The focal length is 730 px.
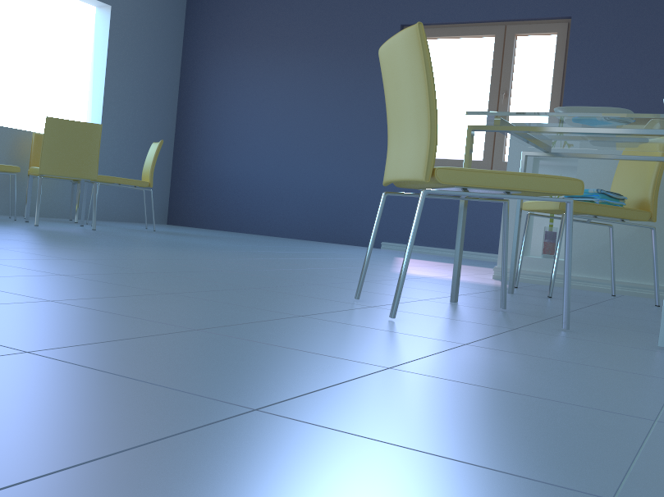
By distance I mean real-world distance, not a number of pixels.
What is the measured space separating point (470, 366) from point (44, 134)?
4.14 metres

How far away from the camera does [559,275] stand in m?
3.47

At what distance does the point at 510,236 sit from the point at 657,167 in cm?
93

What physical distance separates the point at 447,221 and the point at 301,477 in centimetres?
558

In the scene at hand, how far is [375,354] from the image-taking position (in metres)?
1.24

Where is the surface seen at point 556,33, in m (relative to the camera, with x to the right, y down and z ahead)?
(1.79, -1.71, 5.71)

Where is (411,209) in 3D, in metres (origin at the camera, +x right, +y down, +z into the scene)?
(0.69, -0.34, 6.27)

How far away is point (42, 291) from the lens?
5.42 ft

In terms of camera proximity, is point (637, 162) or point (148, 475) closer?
point (148, 475)

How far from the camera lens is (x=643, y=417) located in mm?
958

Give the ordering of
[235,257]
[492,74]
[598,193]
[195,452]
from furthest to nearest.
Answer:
[492,74], [235,257], [598,193], [195,452]

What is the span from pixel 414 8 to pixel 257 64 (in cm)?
168

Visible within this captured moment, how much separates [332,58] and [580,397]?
19.6 ft

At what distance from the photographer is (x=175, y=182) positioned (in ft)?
24.9

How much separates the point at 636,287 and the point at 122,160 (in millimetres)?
5160

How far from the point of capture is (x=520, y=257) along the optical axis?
3.12 meters

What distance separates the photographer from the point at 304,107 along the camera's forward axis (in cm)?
682

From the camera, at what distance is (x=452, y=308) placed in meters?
2.07

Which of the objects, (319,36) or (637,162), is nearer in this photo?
(637,162)

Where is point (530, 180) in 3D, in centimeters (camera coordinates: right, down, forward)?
(48, -17, 174)

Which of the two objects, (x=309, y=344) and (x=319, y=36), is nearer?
(x=309, y=344)

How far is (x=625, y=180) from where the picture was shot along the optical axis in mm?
3054

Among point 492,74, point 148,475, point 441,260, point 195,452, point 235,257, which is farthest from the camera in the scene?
point 492,74
